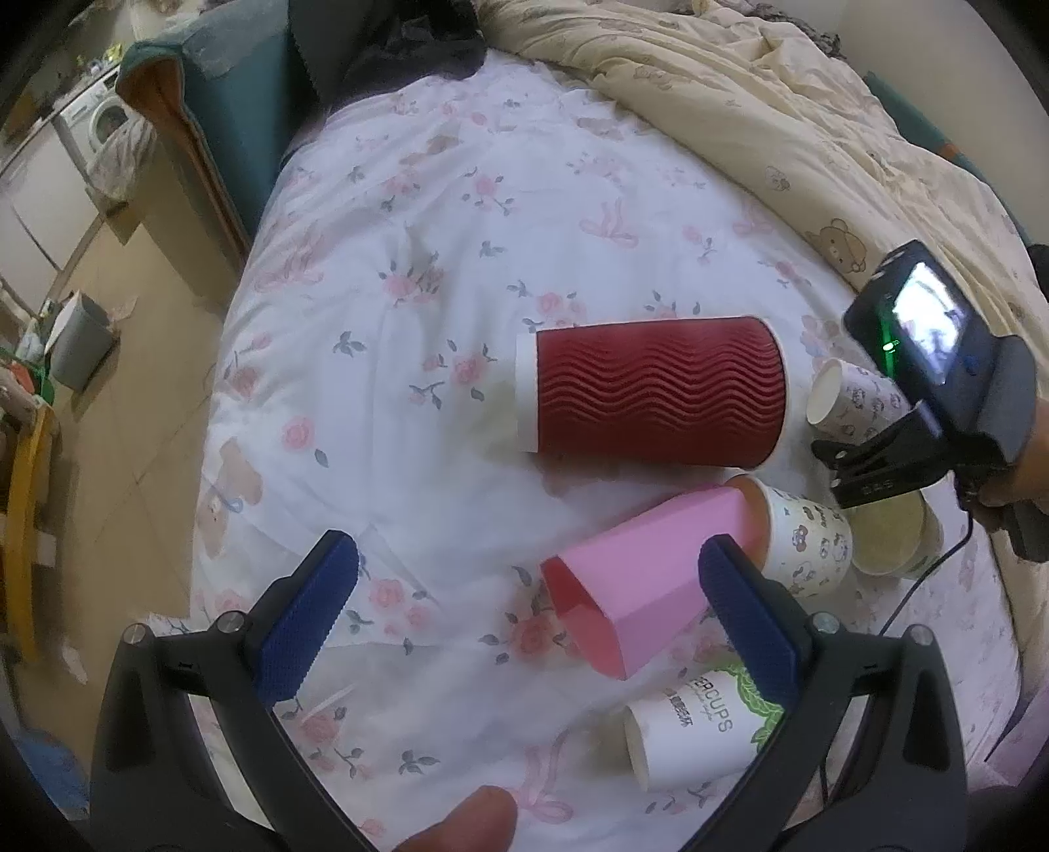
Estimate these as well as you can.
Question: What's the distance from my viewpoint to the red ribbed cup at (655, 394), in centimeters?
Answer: 16.8 centimeters

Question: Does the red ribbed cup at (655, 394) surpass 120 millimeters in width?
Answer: No

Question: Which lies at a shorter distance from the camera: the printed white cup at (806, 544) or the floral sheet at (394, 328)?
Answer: The printed white cup

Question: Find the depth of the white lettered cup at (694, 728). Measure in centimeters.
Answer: 12.3 centimeters

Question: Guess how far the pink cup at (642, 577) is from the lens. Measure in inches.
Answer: 5.6 inches

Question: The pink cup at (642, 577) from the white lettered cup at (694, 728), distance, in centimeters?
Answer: 7.8 centimeters

